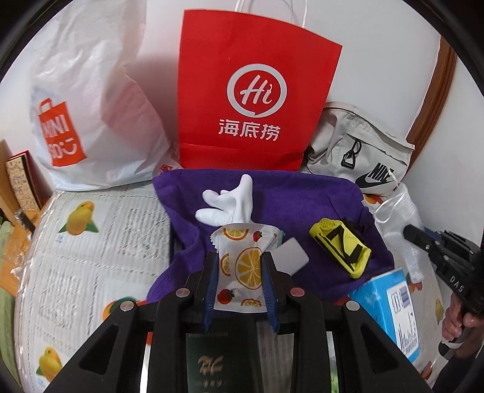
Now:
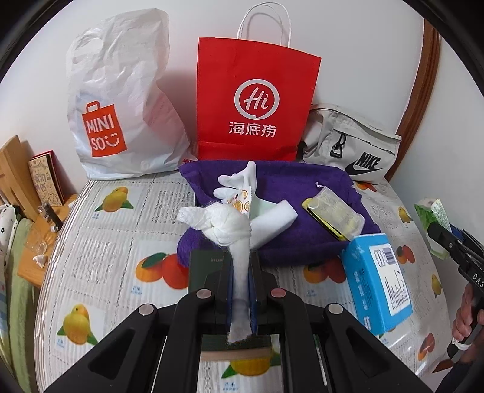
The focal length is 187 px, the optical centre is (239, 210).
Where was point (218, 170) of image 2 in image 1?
[203, 185]
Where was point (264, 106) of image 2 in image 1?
[266, 101]
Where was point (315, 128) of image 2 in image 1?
[325, 131]
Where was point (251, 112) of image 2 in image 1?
[248, 107]
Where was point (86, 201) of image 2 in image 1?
[51, 217]
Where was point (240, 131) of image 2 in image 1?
[234, 132]
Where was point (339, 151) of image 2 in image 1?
[351, 160]
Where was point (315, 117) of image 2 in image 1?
[326, 118]
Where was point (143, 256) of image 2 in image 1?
[110, 300]
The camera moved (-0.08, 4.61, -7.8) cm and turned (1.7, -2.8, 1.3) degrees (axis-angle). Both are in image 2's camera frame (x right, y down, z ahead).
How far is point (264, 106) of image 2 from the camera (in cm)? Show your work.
Same point in image 1: (266, 101)
Lens distortion: too large to triangulate
Depth ~ 31.7 cm
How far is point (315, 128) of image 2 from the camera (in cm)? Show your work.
Same point in image 1: (325, 131)
Lens distortion: too large to triangulate
Depth ~ 39.4 cm
